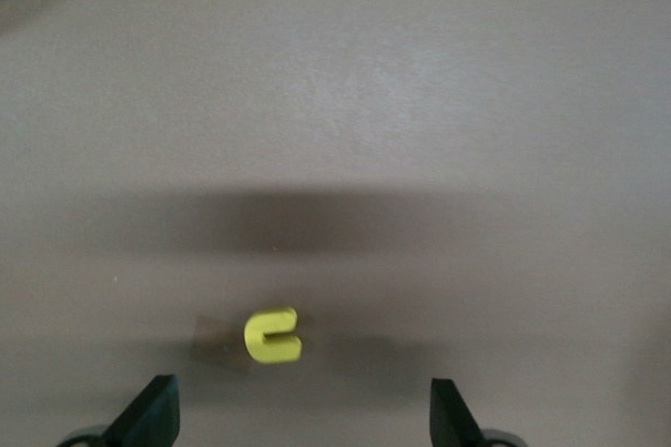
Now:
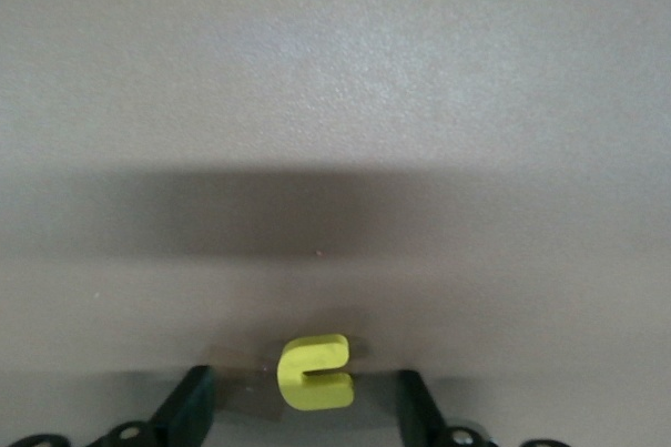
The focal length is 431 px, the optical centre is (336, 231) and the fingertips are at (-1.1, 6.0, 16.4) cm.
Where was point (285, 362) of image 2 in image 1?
[250, 326]
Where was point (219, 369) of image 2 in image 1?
[200, 332]
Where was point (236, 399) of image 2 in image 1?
[216, 356]
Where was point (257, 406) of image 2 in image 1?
[232, 360]
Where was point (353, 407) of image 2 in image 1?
[302, 361]
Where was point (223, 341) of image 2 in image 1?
[204, 312]
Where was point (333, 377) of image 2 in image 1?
[285, 337]
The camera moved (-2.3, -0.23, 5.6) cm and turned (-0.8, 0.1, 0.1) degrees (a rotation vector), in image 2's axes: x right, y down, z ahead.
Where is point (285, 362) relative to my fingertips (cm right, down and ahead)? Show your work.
Same point in image 1: (250, 326)
Lens distortion: small
Corrected for the turn = (250, 326) rotated by (0.8, -0.1, -0.1) degrees = (250, 320)
Disparity in y = 320 - 362 = -42 px
Pixels from centre = 320 - 231 = 89 px
Depth = (focal length × move down - pixels from centre × move ahead) / disparity = (431 × (-0.23) - 89 × 5.6) / (-42) = (-99.13 - 498.4) / (-42) = -597.53 / (-42) = 14.2 cm
Right of the camera = (x - centre x) × depth / focal length = (285 - 336) × 14.2 / 431 = -1.7 cm
Down from the camera = (y - centre y) × depth / focal length = (362 - 231) × 14.2 / 431 = 4.3 cm
Offset = (right, down, depth) - fingertips = (-1.7, 4.3, 14.2) - (-1.1, 6.0, 16.4) = (-0.6, -1.7, -2.2) cm
Between the fingers? no
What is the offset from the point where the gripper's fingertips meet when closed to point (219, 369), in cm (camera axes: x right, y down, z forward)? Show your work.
Same point in image 1: (200, 332)
Lens distortion: small
Corrected for the turn = (200, 332) rotated by (0.8, -0.1, -0.1) degrees = (200, 326)
Disparity in y = 326 - 369 = -43 px
Pixels from centre = 326 - 231 = 95 px
Depth = (focal length × move down - pixels from centre × move ahead) / disparity = (431 × (-0.23) - 95 × 5.6) / (-43) = (-99.13 - 532) / (-43) = -631.13 / (-43) = 14.7 cm
Right of the camera = (x - centre x) × depth / focal length = (219 - 336) × 14.7 / 431 = -4.0 cm
Down from the camera = (y - centre y) × depth / focal length = (369 - 231) × 14.7 / 431 = 4.7 cm
Offset = (right, down, depth) - fingertips = (-4.0, 4.7, 14.7) - (-1.1, 6.0, 16.4) = (-2.9, -1.3, -1.7) cm
Between the fingers? maybe
